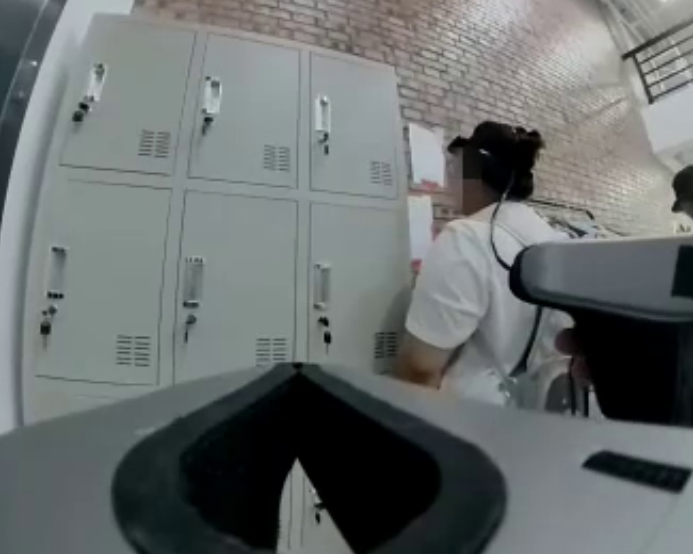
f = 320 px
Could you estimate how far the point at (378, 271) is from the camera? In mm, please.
Around 821mm

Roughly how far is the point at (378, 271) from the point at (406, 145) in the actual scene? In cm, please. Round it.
Around 91cm

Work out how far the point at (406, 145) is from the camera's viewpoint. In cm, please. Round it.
Around 146cm

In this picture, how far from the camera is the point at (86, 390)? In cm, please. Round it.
Around 51cm

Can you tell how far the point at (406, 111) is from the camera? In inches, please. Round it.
Around 57in

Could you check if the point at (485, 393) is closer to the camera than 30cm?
No

